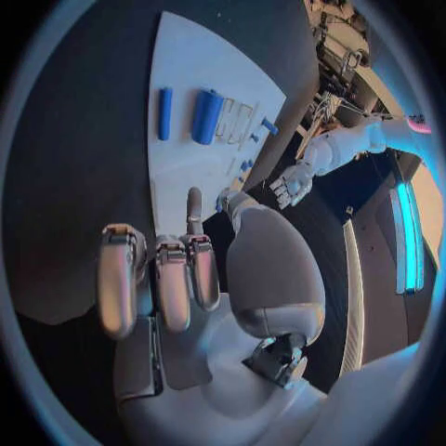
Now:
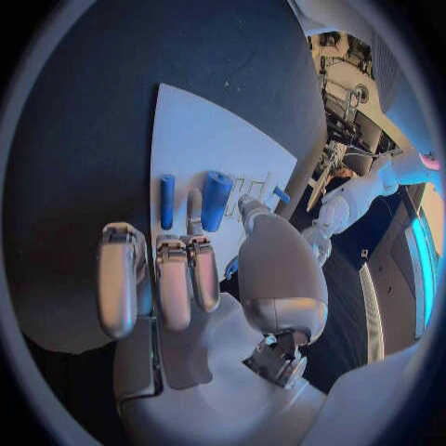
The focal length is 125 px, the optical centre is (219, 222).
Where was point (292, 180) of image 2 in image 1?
[281, 117]
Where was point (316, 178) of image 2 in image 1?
[306, 128]
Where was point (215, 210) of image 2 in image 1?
[208, 122]
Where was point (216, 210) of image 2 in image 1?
[210, 122]
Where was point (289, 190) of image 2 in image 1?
[278, 125]
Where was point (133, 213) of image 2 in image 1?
[132, 127]
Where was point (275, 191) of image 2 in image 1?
[264, 123]
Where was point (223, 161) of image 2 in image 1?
[215, 81]
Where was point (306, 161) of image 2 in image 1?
[295, 102]
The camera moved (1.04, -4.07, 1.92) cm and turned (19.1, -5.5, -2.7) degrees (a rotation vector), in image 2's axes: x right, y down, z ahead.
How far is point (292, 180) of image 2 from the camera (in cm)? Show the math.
Match in image 1: (281, 117)
Lens distortion: too large to triangulate
Depth ≈ 38.8 cm
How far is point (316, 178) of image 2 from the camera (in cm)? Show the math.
Match in image 1: (306, 128)
Lens distortion: too large to triangulate
Depth ≈ 132.9 cm
